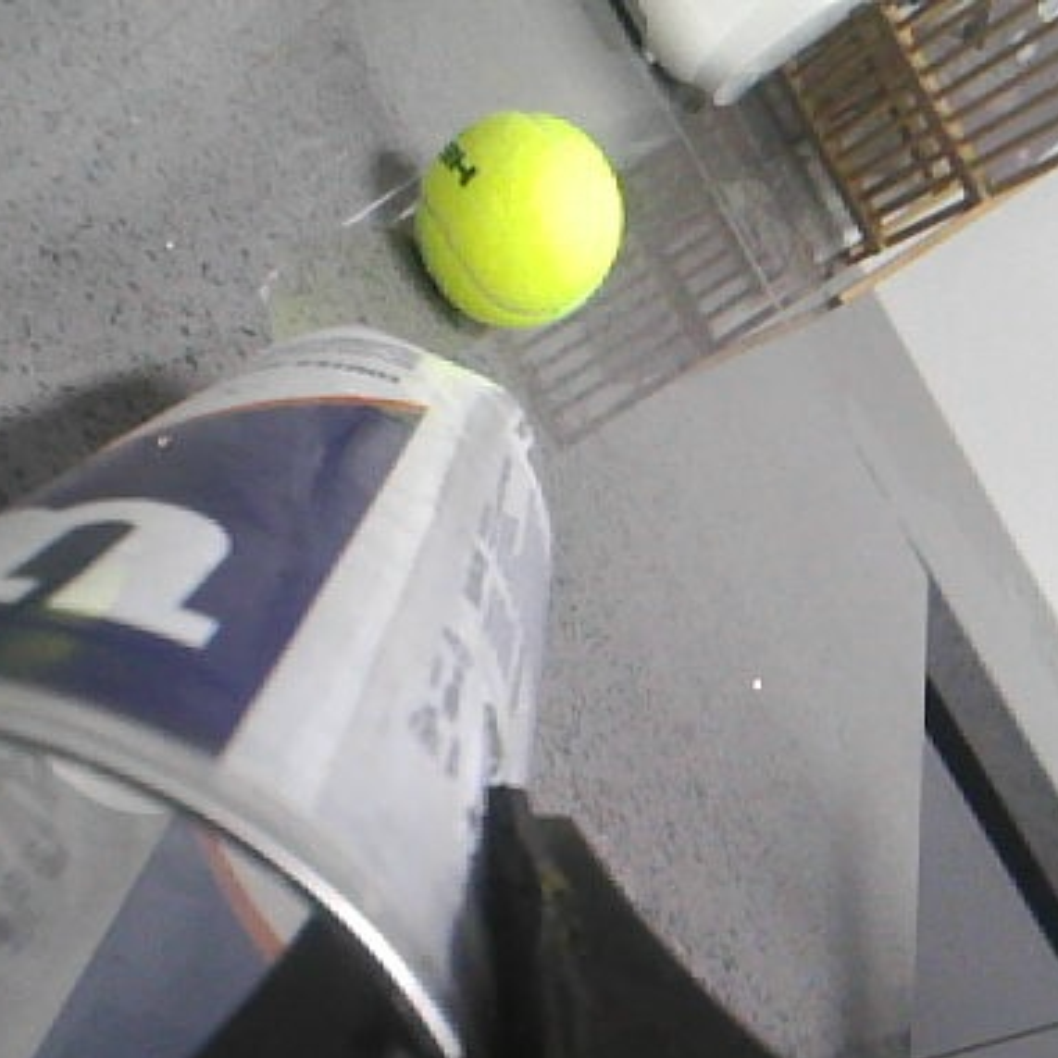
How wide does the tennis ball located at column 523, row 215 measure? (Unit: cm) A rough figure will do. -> 6
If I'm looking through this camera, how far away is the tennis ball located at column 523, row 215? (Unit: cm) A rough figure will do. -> 41
